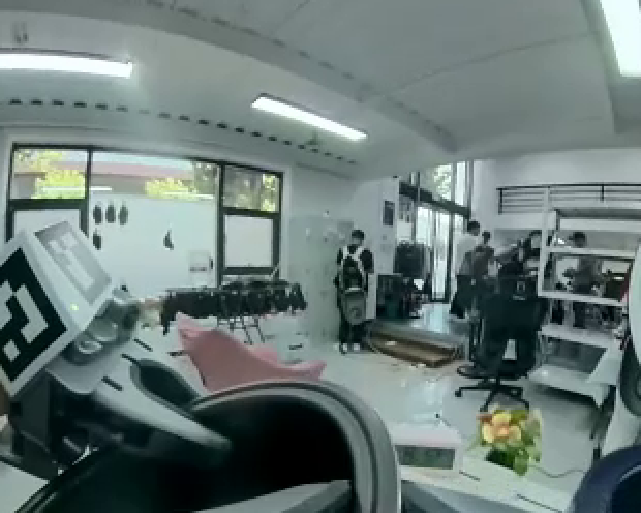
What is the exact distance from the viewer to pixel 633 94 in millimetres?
1772

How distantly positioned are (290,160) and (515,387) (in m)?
4.089

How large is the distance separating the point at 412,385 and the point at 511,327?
1.161 meters

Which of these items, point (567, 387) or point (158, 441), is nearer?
point (158, 441)

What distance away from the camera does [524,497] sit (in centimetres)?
32.1

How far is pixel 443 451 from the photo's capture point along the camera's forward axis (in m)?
0.415

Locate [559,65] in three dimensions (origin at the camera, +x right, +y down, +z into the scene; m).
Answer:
(1.730, -1.600, 1.901)

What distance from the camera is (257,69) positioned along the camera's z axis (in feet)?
8.475

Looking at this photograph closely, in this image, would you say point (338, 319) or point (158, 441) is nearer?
point (158, 441)

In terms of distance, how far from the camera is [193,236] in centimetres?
408.7

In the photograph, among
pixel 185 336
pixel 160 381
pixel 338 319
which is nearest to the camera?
pixel 160 381

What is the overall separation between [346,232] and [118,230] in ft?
9.992

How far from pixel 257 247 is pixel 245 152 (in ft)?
4.281

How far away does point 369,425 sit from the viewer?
0.104 m

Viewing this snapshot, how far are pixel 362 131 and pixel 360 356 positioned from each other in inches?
102.10

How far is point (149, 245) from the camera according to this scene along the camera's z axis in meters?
3.798

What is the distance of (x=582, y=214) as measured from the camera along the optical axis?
7.959 ft

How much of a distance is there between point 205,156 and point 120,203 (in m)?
1.184

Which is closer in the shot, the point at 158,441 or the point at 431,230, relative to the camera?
the point at 158,441

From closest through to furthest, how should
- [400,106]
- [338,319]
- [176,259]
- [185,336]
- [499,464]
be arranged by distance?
[499,464] → [185,336] → [400,106] → [176,259] → [338,319]

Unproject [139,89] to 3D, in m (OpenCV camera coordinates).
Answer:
(-1.790, -1.677, 2.903)

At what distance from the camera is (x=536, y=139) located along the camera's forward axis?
2967mm

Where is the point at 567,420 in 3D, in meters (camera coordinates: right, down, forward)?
(1.946, 1.237, 1.754)
